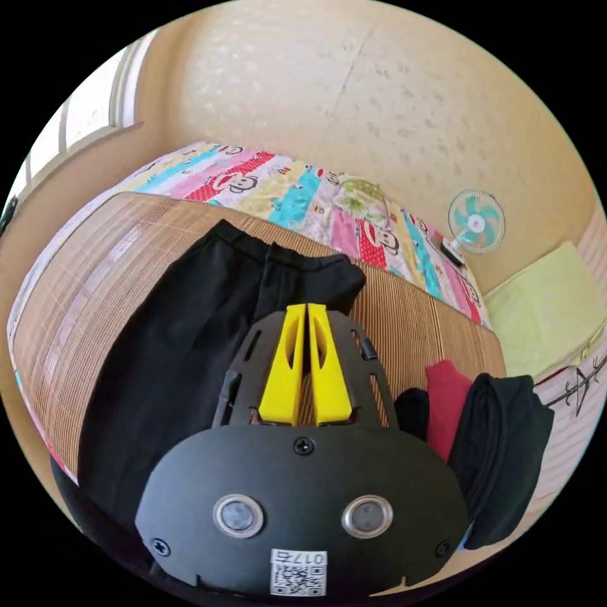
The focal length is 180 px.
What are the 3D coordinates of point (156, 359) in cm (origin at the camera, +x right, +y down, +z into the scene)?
(-24.4, 8.0, 22.4)

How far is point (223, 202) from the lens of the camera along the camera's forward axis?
0.458m

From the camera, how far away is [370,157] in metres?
0.703

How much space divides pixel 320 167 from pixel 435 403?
1.126 meters

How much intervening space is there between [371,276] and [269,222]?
32.4cm

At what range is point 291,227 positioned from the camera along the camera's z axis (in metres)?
0.474

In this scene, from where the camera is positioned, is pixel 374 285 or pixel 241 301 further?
pixel 374 285

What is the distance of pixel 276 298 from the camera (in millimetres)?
309

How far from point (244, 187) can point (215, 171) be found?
0.683 feet

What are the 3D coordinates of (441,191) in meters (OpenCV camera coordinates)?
(0.798, -0.690, 0.705)

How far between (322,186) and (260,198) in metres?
0.340

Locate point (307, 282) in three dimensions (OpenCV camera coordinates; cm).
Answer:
(0.6, -5.5, 34.4)

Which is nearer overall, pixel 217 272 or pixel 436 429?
pixel 436 429

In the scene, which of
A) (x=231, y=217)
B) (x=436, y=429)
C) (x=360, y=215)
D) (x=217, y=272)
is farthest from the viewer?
(x=360, y=215)

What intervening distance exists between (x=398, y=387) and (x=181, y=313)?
439mm

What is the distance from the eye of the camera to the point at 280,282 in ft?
1.070

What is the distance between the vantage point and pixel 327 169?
803 mm

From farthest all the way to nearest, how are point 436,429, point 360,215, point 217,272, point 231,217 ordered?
point 360,215, point 231,217, point 217,272, point 436,429

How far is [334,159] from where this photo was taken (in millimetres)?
754

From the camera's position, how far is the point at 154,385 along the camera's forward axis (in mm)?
205

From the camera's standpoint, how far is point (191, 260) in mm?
301

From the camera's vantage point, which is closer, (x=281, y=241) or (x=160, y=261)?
(x=160, y=261)

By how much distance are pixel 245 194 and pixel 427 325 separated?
704mm
